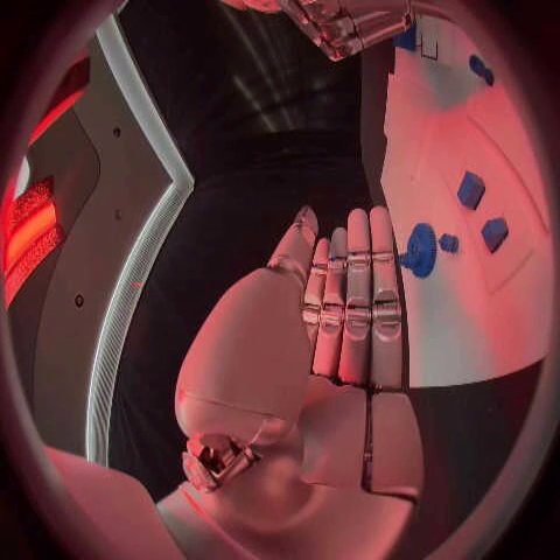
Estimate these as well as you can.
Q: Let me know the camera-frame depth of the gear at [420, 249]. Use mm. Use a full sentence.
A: Measured from the camera, the gear at [420, 249] is 160mm away.
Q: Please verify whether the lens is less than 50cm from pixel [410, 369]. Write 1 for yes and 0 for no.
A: 1
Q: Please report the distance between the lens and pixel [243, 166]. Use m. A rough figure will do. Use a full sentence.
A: From the lens, pixel [243, 166] is about 1.32m away.
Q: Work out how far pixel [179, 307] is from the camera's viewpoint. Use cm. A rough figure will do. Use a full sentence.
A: The camera is separated from pixel [179, 307] by 94cm.
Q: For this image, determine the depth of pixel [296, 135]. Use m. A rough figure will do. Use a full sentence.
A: The depth of pixel [296, 135] is 0.99m.
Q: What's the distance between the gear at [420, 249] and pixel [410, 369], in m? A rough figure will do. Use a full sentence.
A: The distance from the gear at [420, 249] to pixel [410, 369] is 0.15m.
